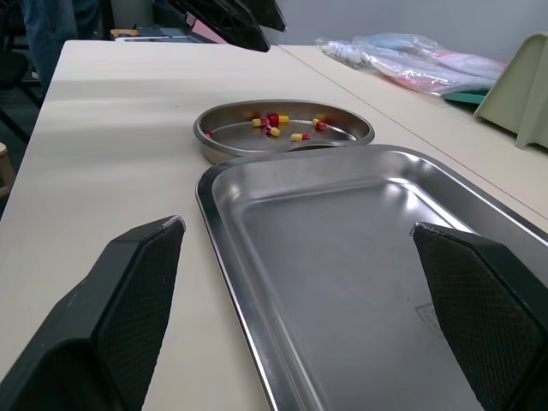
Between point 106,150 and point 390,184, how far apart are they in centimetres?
25.5

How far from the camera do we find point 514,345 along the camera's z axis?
0.201ft

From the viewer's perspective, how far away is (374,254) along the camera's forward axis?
219mm

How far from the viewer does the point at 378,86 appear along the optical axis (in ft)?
1.831

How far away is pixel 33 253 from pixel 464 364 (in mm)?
223

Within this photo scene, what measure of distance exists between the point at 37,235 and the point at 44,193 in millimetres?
50

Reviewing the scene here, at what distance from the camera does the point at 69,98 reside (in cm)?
39.1

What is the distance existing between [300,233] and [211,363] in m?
0.104

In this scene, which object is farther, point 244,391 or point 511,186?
point 511,186

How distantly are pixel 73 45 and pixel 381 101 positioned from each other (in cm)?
52.9

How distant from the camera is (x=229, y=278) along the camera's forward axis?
6.40 inches

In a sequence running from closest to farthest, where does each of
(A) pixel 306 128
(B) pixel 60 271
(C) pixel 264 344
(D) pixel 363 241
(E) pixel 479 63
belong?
(C) pixel 264 344, (B) pixel 60 271, (D) pixel 363 241, (A) pixel 306 128, (E) pixel 479 63

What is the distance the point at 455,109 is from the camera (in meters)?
0.497

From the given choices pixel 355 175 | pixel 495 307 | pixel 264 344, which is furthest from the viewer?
pixel 355 175

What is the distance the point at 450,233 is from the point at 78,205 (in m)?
0.240

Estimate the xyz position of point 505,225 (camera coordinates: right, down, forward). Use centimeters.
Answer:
(16.0, 1.2, 22.8)

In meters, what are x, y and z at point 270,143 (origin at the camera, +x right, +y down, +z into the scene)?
(-0.004, -0.065, 0.334)

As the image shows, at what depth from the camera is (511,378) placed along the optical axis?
62mm

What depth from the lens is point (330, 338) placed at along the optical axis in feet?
0.546

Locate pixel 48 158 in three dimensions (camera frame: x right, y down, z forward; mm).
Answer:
(-193, -42, 283)

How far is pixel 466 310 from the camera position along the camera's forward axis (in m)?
0.075

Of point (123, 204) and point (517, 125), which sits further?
point (517, 125)

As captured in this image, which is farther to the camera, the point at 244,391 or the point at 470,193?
the point at 470,193
